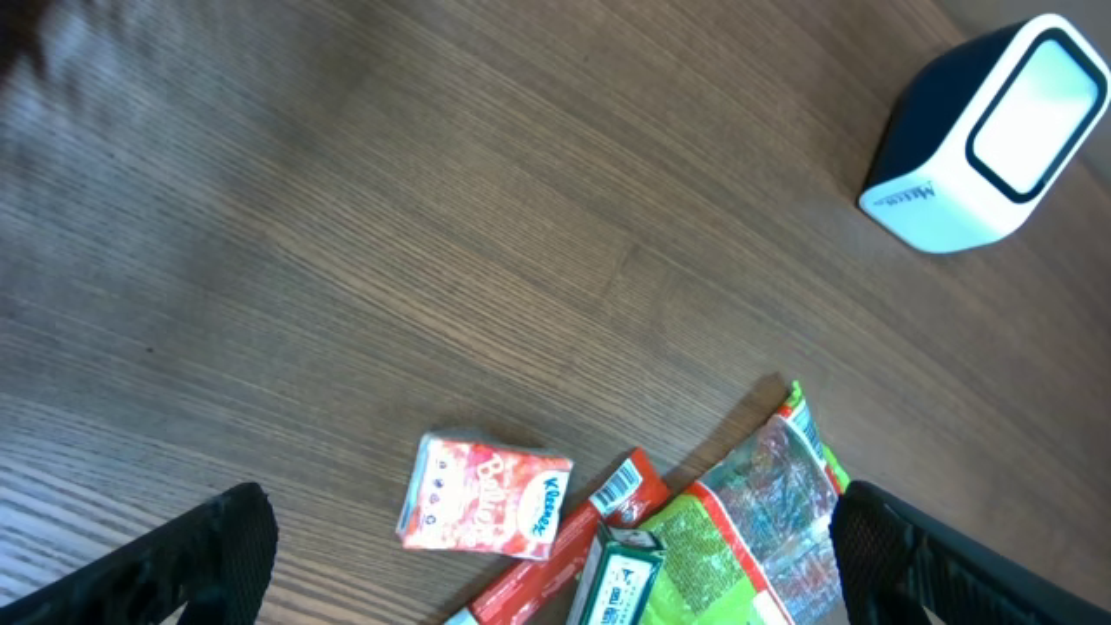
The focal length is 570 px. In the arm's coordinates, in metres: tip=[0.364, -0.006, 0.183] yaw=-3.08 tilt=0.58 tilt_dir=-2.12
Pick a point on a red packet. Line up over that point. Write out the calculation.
Red packet: pixel (483, 500)
Spot straight below the gripper: (411, 384)
Error right in the picture ≈ 0.029 m
Error up in the picture ≈ -0.051 m
Picture right, in the arm's axes = (cos(yaw), sin(yaw)) = (cos(-3.08), sin(-3.08)) = (-0.998, -0.062)
Picture up, in the arm's axes = (-sin(yaw), cos(yaw)) = (0.062, -0.998)
Move = error right × picture right + error up × picture up = 0.029 × (-0.998, -0.062) + (-0.051) × (0.062, -0.998) = (-0.032, 0.049) m
Goal = tip + move = (0.364, -0.006) + (-0.032, 0.049) = (0.332, 0.043) m
Distance to move = √((-0.032)² + 0.049²) = 0.059 m
Already lined up (within 0.02 m)? 0.059 ≥ 0.02, so no
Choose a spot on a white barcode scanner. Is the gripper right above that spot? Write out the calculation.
White barcode scanner: pixel (1000, 106)
Spot straight below the gripper: (411, 384)
Error right in the picture ≈ 0.320 m
Error up in the picture ≈ 0.161 m
Picture right, in the arm's axes = (cos(yaw), sin(yaw)) = (cos(-3.08), sin(-3.08)) = (-0.998, -0.062)
Picture up, in the arm's axes = (-sin(yaw), cos(yaw)) = (0.062, -0.998)
Move = error right × picture right + error up × picture up = 0.320 × (-0.998, -0.062) + 0.161 × (0.062, -0.998) = (-0.309, -0.181) m
Goal = tip + move = (0.364, -0.006) + (-0.309, -0.181) = (0.055, -0.187) m
Distance to move = √((-0.309)² + (-0.181)²) = 0.358 m
Lined up (within 0.02 m)? 0.358 ≥ 0.02, so no
